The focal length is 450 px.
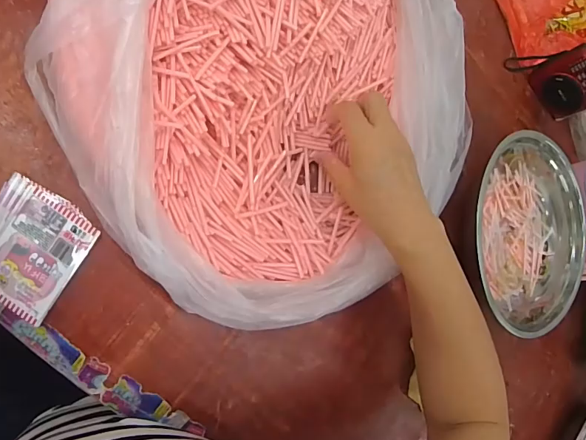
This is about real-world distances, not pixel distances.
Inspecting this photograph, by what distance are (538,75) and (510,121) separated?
0.109m

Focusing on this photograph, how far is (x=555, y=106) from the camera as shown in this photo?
0.627 m

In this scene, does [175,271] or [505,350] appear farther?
[505,350]

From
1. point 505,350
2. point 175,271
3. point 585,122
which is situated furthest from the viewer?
point 585,122

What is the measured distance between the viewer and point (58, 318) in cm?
35.3

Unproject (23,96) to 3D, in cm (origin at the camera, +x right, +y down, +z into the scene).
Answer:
(-24.5, -10.9, 35.0)

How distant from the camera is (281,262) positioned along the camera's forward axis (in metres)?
0.419

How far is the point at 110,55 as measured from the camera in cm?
30.2

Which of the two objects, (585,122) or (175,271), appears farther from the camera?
(585,122)

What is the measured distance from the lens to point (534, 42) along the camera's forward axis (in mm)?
613

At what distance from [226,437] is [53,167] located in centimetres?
30.6

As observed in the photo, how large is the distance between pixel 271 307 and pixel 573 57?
559mm

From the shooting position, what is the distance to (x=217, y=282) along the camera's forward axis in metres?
0.357

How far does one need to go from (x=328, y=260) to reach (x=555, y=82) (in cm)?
47.6

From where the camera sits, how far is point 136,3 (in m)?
0.291

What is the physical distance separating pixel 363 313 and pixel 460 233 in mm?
156

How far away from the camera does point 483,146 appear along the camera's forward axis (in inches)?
22.60

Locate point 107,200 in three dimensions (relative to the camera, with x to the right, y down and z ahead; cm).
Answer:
(-13.8, -1.2, 32.0)

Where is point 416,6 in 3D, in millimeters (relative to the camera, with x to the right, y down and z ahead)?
(150, -229, 459)

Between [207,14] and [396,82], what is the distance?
0.215 m

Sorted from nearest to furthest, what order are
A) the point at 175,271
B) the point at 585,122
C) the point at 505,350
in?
the point at 175,271 < the point at 505,350 < the point at 585,122

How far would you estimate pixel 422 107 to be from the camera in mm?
440
